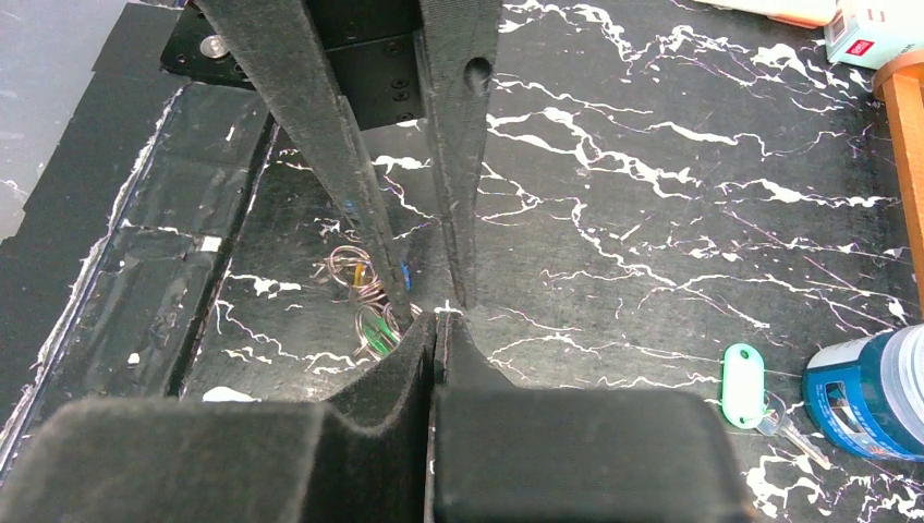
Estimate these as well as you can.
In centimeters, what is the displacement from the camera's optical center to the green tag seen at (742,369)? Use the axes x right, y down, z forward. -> (16.2, 6.0, 27.2)
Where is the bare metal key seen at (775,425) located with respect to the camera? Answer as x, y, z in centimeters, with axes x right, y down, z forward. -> (17.6, 9.0, 26.4)
